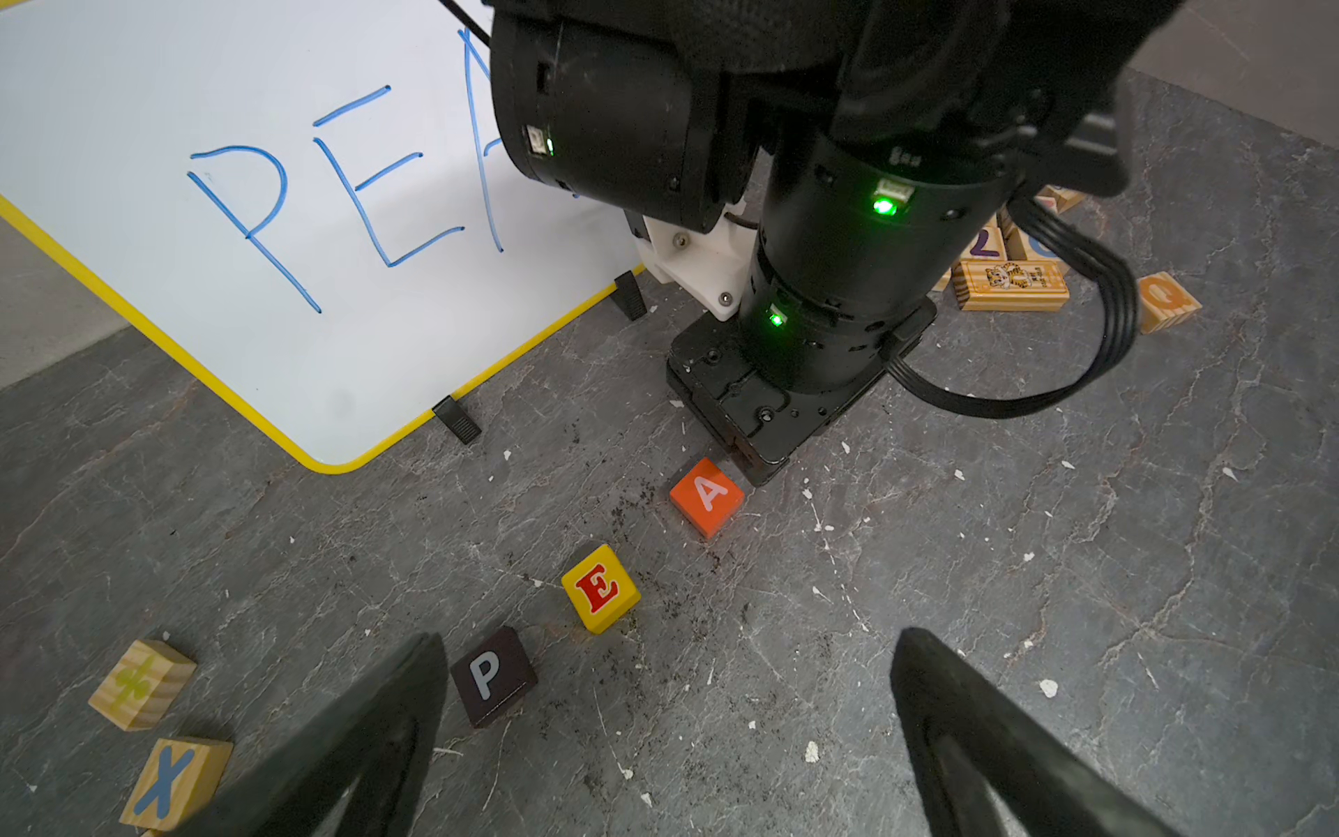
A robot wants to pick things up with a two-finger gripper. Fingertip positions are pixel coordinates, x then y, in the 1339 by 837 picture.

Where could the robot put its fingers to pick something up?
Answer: [[451, 716], [546, 638]]

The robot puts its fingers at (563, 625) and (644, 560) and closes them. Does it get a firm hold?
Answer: Yes

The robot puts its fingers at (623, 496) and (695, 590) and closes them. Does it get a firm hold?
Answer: No

